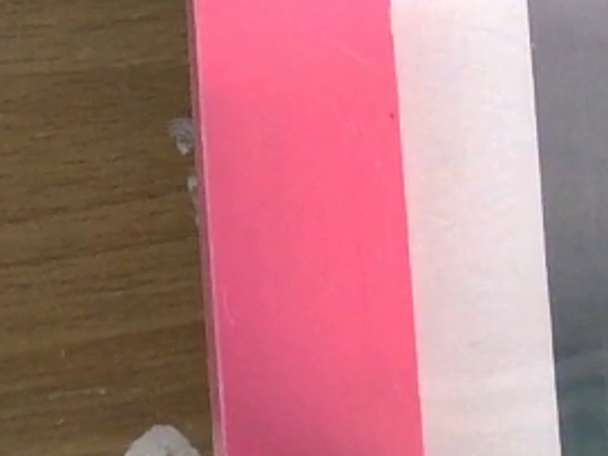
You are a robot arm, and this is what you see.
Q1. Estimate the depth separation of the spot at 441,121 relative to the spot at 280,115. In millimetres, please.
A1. approx. 65 millimeters

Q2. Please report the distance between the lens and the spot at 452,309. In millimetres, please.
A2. approx. 152 millimeters

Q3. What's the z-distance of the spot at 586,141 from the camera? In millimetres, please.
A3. approx. 156 millimeters

